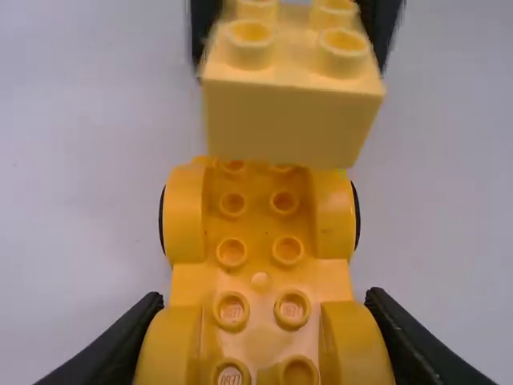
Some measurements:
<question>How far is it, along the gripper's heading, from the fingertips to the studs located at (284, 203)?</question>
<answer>Roughly 19 mm.</answer>
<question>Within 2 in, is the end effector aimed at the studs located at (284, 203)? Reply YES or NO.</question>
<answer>YES.</answer>
